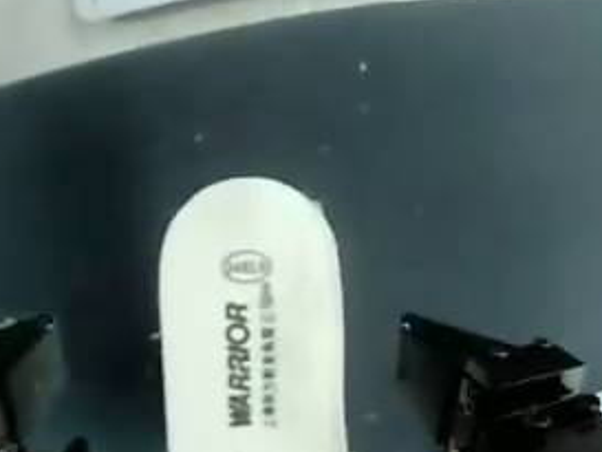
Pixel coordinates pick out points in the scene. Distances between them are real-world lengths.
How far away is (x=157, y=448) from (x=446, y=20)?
433 millimetres

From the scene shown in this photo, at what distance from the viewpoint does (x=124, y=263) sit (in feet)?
1.11

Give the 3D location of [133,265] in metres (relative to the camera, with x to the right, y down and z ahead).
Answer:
(-0.126, 0.032, 0.339)

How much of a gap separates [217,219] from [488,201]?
24.0cm

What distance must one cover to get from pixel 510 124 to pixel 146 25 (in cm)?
88.4

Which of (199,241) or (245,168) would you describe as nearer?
(199,241)

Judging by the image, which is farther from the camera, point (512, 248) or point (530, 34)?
point (512, 248)

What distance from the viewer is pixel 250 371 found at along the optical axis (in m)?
0.17

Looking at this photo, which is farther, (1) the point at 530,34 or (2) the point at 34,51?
(2) the point at 34,51

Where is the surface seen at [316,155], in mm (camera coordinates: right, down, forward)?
(11, -48, 319)

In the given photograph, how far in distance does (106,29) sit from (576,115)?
98.2 centimetres

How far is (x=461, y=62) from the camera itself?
305mm

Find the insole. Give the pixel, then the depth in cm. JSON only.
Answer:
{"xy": [256, 373], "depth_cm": 16.9}

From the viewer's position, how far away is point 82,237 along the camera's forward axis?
33.3 centimetres

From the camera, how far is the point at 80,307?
1.146 ft

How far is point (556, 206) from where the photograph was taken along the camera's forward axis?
0.34 meters

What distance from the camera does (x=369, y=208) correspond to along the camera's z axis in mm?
331

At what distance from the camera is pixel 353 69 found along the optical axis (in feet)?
1.00
